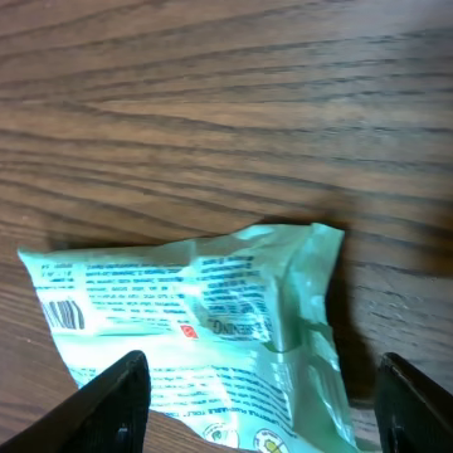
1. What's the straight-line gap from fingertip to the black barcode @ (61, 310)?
87 millimeters
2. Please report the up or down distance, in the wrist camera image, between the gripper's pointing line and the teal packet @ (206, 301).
4 millimeters up
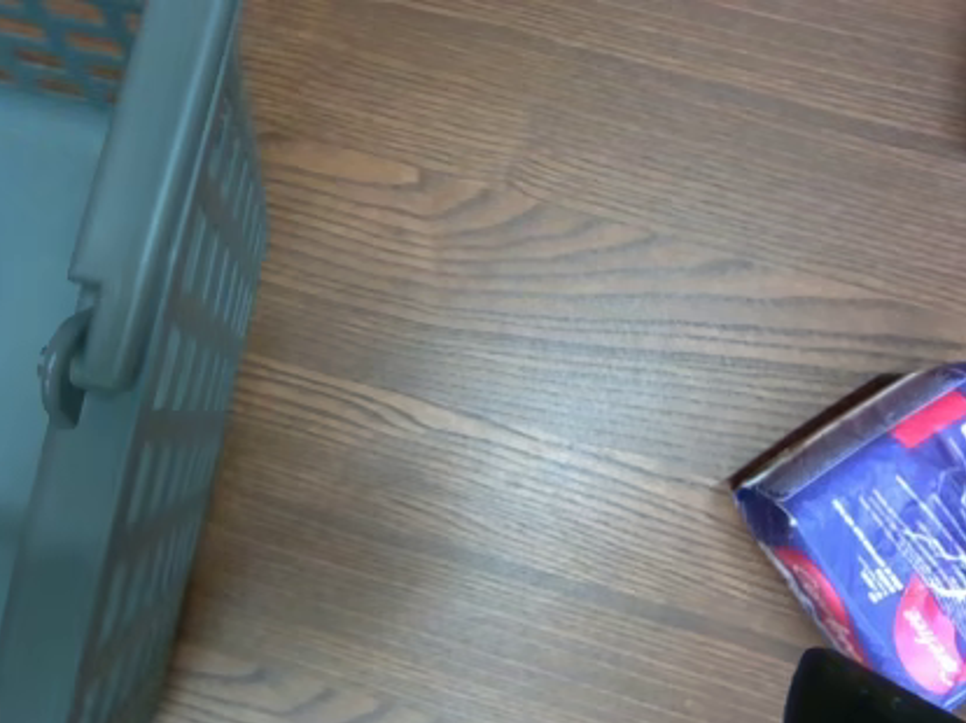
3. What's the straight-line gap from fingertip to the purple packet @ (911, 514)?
337 millimeters
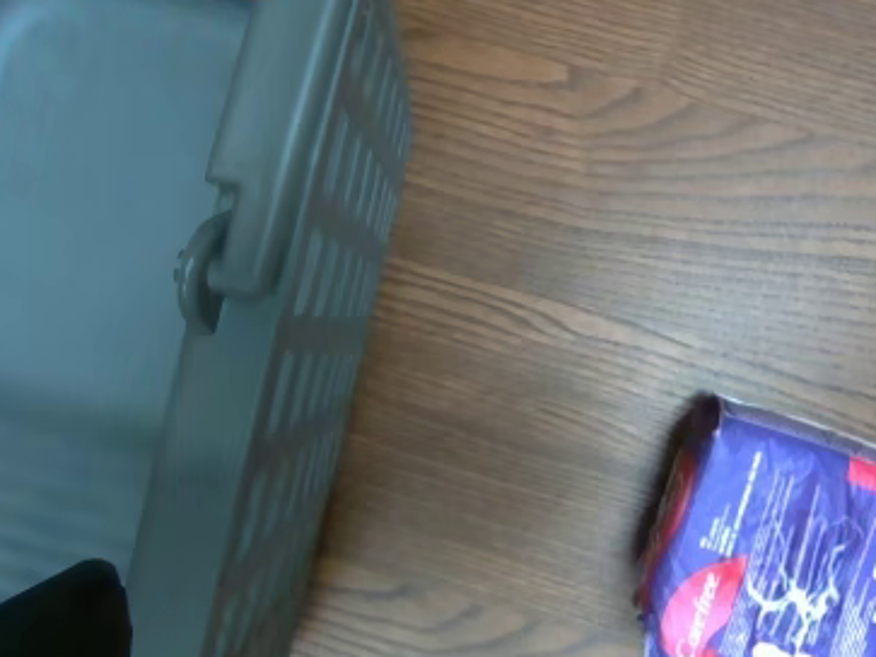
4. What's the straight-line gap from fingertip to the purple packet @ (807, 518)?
286 millimeters
